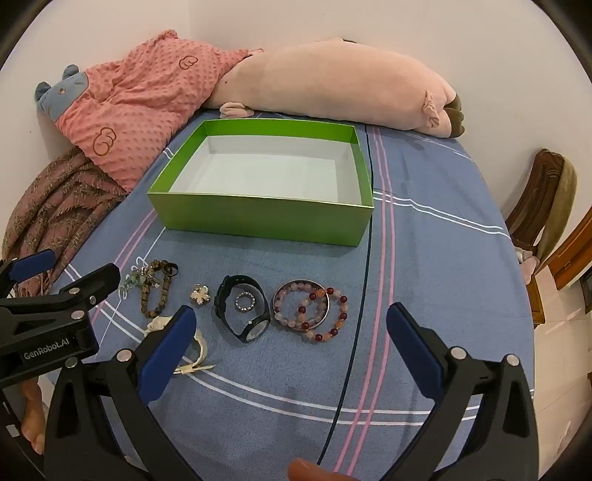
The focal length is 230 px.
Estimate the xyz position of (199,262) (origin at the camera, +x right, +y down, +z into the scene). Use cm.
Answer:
(-11.6, 2.7, 26.9)

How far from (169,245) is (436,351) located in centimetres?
31.3

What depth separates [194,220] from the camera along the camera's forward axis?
0.28 meters

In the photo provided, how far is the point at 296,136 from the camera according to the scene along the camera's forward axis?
14.73 inches

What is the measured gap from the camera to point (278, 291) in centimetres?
24.5

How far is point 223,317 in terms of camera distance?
8.68 inches

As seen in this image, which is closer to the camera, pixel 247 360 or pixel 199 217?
pixel 247 360

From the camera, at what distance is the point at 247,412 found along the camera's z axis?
0.559 feet

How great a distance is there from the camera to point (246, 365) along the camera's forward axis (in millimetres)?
201

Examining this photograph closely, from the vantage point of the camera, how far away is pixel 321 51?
16.19 inches

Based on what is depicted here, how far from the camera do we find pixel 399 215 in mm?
327

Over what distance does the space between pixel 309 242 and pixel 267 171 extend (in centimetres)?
15.9

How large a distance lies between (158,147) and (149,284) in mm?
311

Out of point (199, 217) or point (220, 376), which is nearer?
point (220, 376)

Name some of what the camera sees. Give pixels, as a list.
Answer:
- small sparkling ring [246,300]

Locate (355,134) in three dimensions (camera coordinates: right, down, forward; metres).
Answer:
(0.103, -0.173, 0.333)

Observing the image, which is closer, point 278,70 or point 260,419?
point 260,419

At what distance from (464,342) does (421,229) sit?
182mm
